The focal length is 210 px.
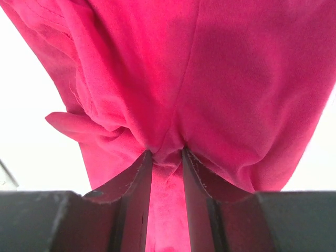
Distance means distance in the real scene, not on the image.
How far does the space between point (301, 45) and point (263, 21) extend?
0.064 ft

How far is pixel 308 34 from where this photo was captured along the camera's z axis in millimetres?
86

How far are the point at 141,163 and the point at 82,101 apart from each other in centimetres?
8.1

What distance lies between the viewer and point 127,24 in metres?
0.116

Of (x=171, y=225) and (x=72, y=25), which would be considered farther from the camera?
(x=171, y=225)

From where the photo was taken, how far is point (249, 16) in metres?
0.091

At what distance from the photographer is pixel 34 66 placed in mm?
204

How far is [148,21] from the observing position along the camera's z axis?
0.360 feet

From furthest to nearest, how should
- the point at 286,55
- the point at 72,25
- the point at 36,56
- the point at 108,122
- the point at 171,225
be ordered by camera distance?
the point at 171,225
the point at 36,56
the point at 108,122
the point at 72,25
the point at 286,55

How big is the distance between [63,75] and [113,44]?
0.266 feet

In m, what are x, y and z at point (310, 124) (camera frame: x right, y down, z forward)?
(0.070, -0.002, 0.101)

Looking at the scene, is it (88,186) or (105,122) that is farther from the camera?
(88,186)

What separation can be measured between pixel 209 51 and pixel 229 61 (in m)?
0.011

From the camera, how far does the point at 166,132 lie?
13.7cm

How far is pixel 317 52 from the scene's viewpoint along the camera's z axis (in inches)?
3.41

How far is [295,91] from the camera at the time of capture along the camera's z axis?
97mm

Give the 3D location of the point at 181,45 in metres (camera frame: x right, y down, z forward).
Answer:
(0.007, -0.044, 0.108)

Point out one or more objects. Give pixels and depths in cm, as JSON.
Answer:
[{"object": "magenta cloth", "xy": [166, 153], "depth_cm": 14.1}]
